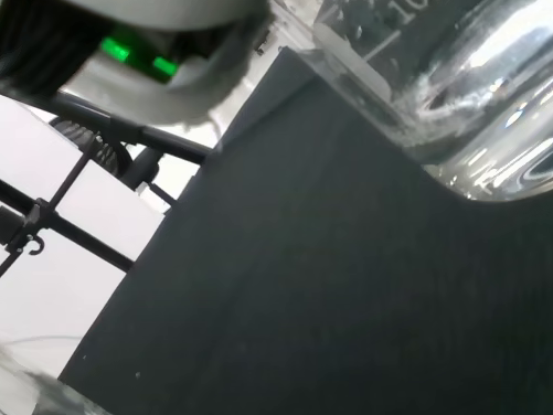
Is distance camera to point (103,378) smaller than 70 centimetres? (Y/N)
Y

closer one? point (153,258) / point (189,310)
point (189,310)

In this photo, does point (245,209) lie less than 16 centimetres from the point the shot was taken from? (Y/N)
N

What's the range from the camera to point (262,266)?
31.2 centimetres

